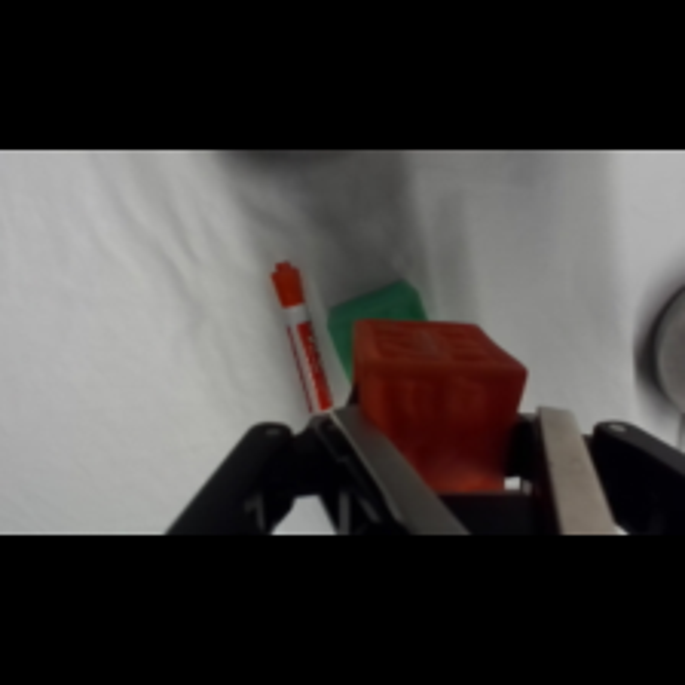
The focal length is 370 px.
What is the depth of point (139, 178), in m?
0.234
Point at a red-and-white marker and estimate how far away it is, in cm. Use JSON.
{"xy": [285, 279], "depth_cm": 24.0}
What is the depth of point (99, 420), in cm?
28.0
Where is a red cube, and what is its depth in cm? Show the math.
Location: (448, 399)
Endpoints: (362, 408), (518, 408)
Apparent size = 518 - 362 = 156 px
Real size ≈ 4.9 cm
Distance from the camera = focal length * real size / apparent size = 370 * 4.9 / 156 = 11.6 cm
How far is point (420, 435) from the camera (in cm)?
11.6
